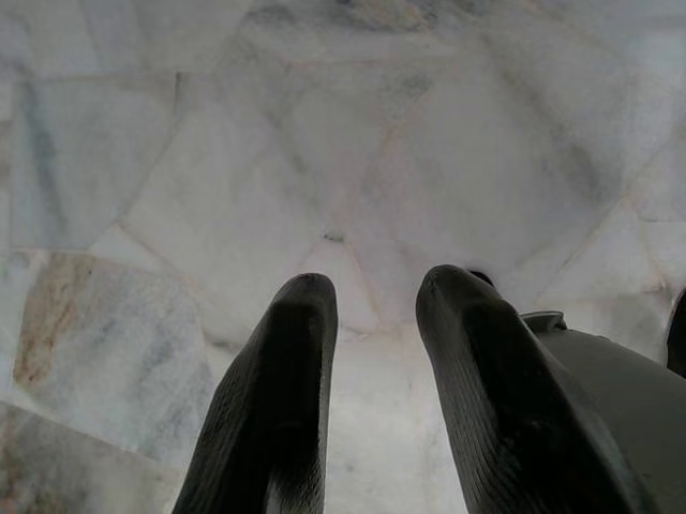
### At what distance from the camera does the spot at pixel (x=585, y=167) appear?
Estimated at 60.5 centimeters.

### between the spot at pixel (x=48, y=438) and the spot at pixel (x=568, y=125) which is further from camera
The spot at pixel (x=48, y=438) lies farther out.

### What's the distance to the spot at pixel (x=511, y=50) from the camera position?
Roughly 62.3 centimeters.

### Give me the direct distance from the spot at pixel (x=364, y=442) to the spot at pixel (x=95, y=298).
It's about 53.8 centimeters.

### Who is nearer to the camera, the spot at pixel (x=95, y=298) or the spot at pixel (x=364, y=442)?
It's the spot at pixel (x=364, y=442).

